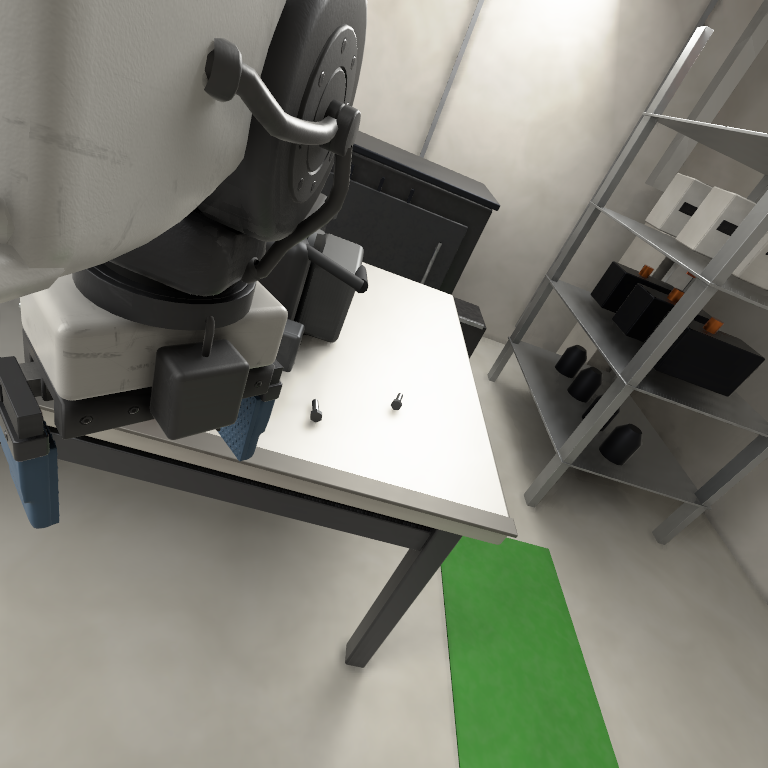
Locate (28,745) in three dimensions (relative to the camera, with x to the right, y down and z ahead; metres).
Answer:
(-0.849, 0.863, 1.101)

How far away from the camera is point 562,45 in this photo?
2906mm

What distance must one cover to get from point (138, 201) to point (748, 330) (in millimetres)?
4012

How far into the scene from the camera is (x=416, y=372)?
4.687ft

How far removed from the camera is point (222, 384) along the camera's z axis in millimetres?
190

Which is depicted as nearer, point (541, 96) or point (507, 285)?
point (541, 96)

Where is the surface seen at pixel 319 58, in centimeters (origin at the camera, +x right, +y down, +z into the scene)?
(-1.8, -9.2, 13.0)

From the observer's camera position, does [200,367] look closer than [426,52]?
Yes

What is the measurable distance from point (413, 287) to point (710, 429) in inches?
101.33

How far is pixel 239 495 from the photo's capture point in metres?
1.075

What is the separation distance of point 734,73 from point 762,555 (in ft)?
9.169

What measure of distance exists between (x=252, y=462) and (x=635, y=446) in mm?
2141

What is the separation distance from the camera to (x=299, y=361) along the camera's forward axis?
1248 mm

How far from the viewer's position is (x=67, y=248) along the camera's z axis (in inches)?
2.94

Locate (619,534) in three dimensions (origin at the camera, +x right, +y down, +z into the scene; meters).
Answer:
(1.309, 0.837, 2.563)

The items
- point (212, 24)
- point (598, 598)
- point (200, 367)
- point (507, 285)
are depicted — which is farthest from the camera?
point (507, 285)

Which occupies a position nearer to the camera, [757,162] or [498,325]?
[757,162]

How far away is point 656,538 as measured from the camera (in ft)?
8.672

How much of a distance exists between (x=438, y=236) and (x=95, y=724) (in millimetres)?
2597

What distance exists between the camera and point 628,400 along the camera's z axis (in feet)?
10.512

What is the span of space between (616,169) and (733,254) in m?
1.221

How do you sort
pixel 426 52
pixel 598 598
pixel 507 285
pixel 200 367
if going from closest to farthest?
pixel 200 367
pixel 598 598
pixel 426 52
pixel 507 285

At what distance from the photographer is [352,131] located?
0.507 feet
